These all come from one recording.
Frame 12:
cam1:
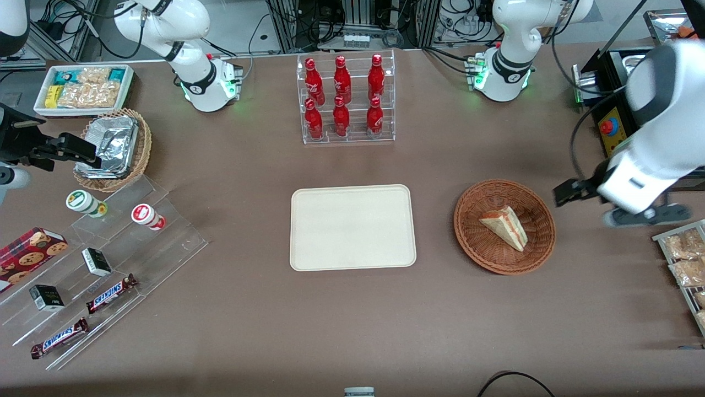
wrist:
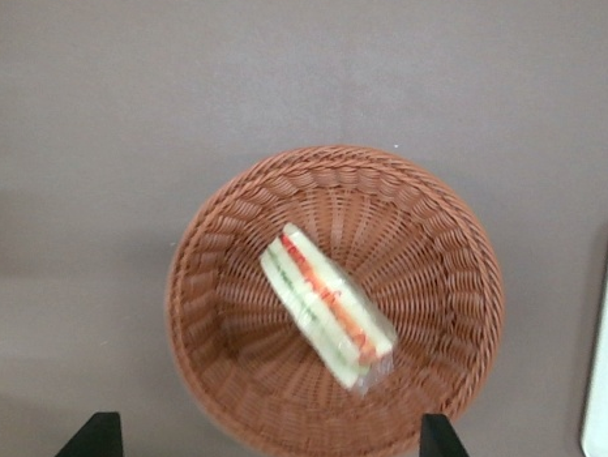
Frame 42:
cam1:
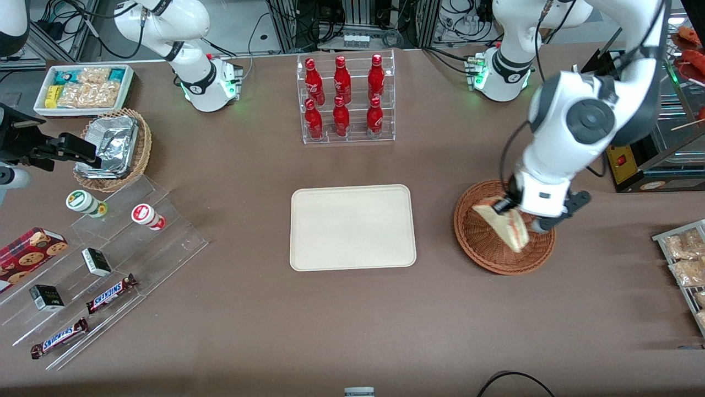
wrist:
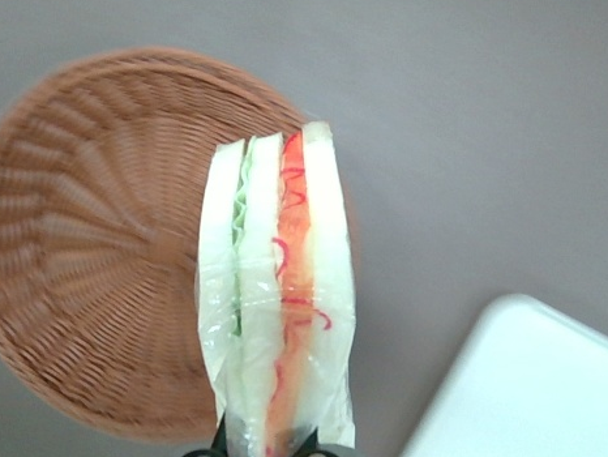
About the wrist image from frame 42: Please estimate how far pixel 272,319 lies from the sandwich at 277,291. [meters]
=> 0.008 m
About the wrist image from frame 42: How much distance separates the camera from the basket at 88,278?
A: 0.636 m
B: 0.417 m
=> B
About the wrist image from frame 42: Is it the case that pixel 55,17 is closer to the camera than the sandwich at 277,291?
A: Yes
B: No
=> B
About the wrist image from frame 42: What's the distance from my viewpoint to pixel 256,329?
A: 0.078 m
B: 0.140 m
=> B
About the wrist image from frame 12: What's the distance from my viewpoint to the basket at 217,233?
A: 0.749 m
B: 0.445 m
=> B
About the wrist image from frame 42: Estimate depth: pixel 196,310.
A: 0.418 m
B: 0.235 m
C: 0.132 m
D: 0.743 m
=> A
